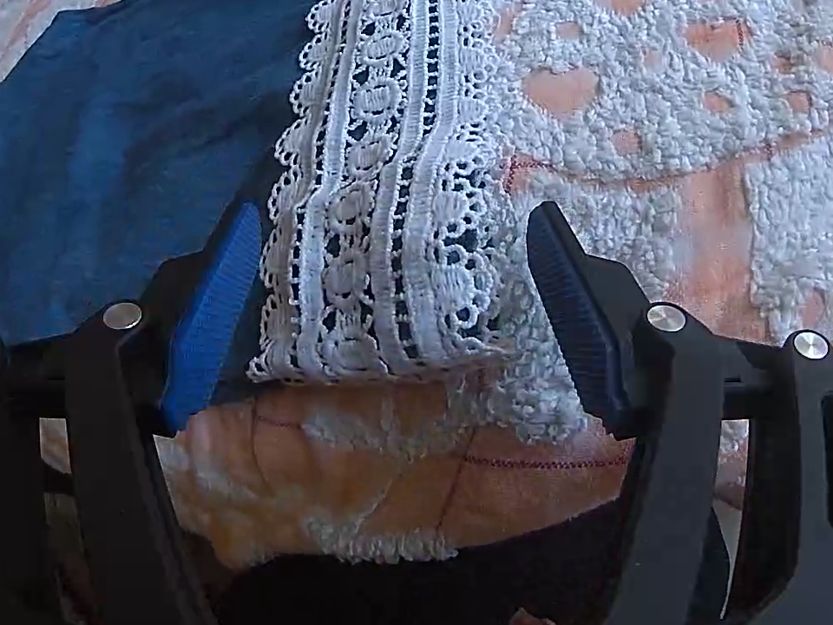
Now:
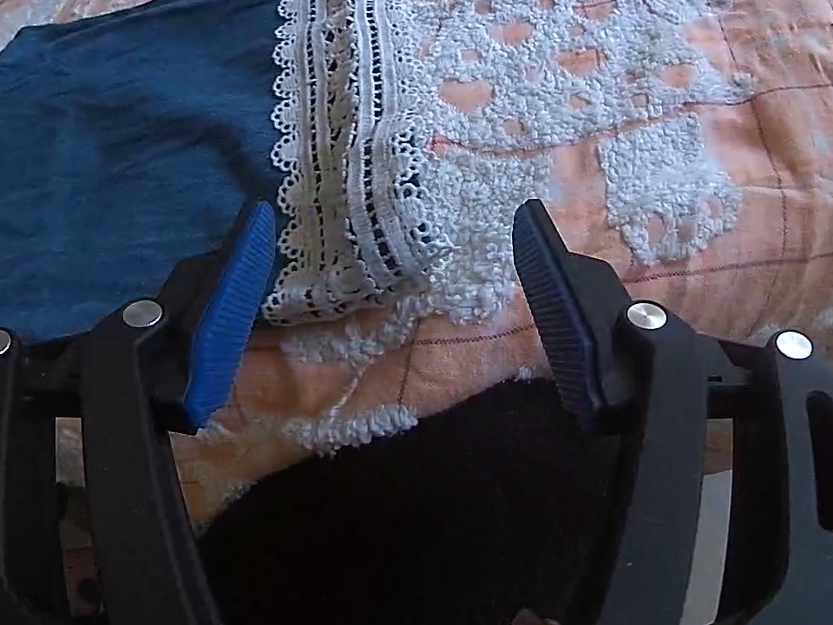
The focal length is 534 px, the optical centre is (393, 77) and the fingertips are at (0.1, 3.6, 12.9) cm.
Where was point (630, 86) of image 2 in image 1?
[784, 78]
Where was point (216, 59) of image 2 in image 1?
[253, 34]
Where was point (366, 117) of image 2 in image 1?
[412, 126]
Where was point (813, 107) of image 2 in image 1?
out of view
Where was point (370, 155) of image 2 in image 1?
[410, 181]
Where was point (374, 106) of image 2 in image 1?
[424, 109]
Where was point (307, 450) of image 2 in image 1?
[325, 553]
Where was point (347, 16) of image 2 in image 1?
out of view
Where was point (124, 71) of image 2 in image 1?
[157, 55]
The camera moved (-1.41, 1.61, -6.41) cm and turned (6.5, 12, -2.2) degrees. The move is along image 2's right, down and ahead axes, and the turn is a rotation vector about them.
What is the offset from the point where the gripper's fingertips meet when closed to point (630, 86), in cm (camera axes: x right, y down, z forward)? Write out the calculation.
Same point in image 1: (784, 78)
Lens distortion: large, but it has little effect on this depth
With the camera's turn undone = (784, 78) rotated by (-6.5, -12, 2.2) degrees = (634, 147)
Shift in y = 147 - 86 = 61 px
Pixels from centre = 147 - 77 = 70 px
Depth = (focal length * move down - pixels from centre * move ahead) / shift = (534 * 1.61 - 70 * (-6.41)) / 61 = (859.74 - (-448.7)) / 61 = 1308.44 / 61 = 21.4 cm
Right of the camera ~ 10.3 cm
Down from the camera ~ 0.4 cm
From the fingertips = (right, down, depth) - fingertips = (10.3, 0.4, 21.4) - (0.1, 3.6, 12.9) = (10.2, -3.2, 8.5) cm
Is that point where the fingertips would close? no
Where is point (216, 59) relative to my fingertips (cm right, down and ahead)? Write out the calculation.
Same point in image 1: (253, 34)
Lens distortion: small
With the camera's turn undone = (253, 34) rotated by (-6.5, -12, 2.2) degrees = (126, 86)
Shift in x = 126 - 216 = -90 px
Pixels from centre = 126 - 393 = -267 px
Depth = (focal length * move right - pixels from centre * move ahead) / shift = (534 * (-1.41) - (-267) * (-6.41)) / (-90) = (-752.94 - 1711.47) / (-90) = -2464.41 / (-90) = 27.4 cm
Right of the camera ~ -9.4 cm
Down from the camera ~ -1.0 cm
From the fingertips = (right, down, depth) - fingertips = (-9.4, -1.0, 27.4) - (0.1, 3.6, 12.9) = (-9.5, -4.6, 14.5) cm
Is that point where the fingertips would close? no
